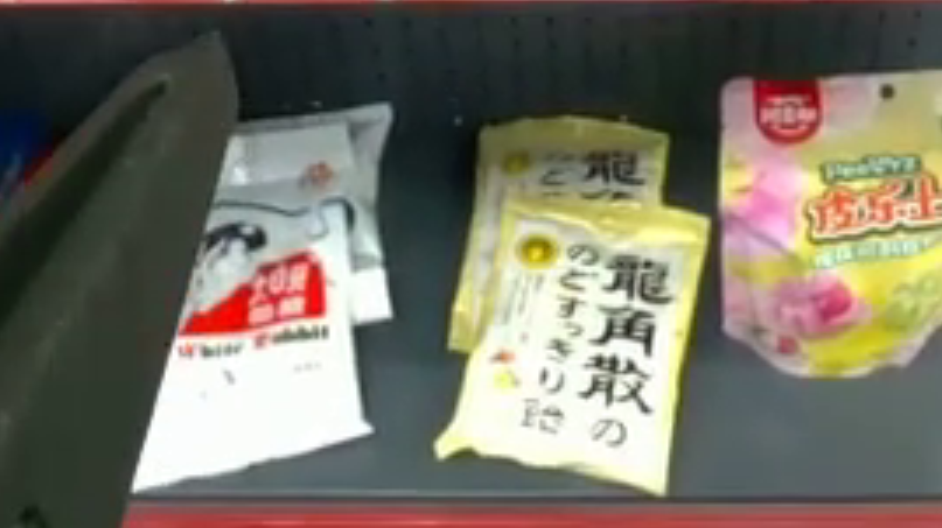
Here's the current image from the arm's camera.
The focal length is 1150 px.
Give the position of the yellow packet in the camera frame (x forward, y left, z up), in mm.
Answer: (727, -5, -96)
